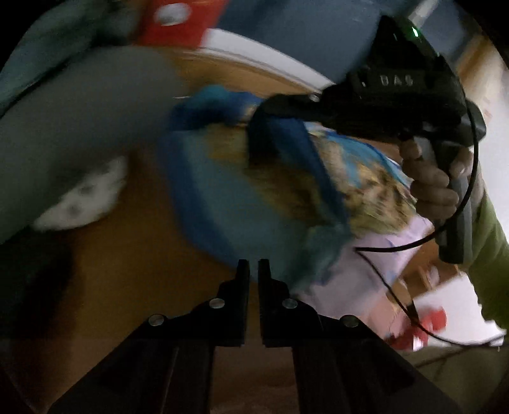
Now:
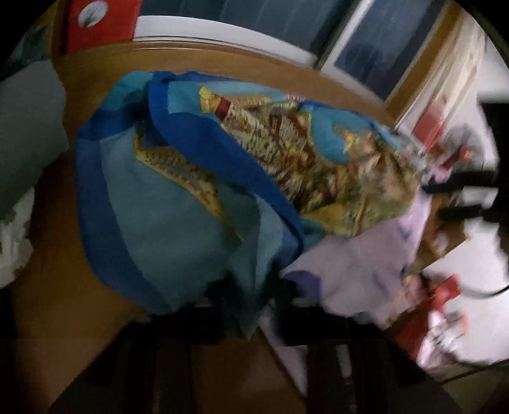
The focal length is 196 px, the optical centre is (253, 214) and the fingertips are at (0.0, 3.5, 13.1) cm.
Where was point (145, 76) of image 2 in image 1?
[224, 90]
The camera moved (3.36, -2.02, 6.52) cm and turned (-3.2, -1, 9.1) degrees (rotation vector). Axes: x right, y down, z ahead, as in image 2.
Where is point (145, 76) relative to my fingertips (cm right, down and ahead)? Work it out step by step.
Match in image 1: (224, 90)
Lens distortion: too large to triangulate
Depth ≈ 14.9 cm
Right of the camera ≈ -11.7 cm
Down from the camera ≈ -15.0 cm
From the fingertips = (right, down, depth) - fingertips = (-11.7, -15.0, 14.9) - (0.0, 3.5, 13.1) = (-11.7, -18.5, 1.8) cm
Between the fingers? no
